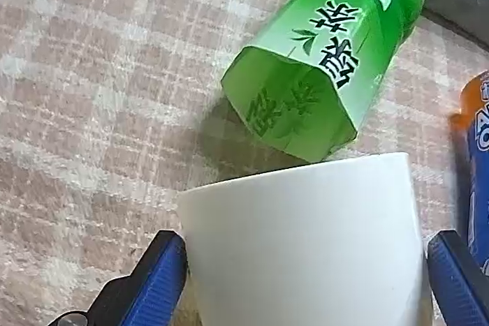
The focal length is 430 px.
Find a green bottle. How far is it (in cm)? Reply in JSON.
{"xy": [306, 81], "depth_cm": 16.0}
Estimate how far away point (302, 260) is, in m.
0.10
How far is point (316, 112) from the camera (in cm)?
16.9
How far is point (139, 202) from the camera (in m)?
0.16
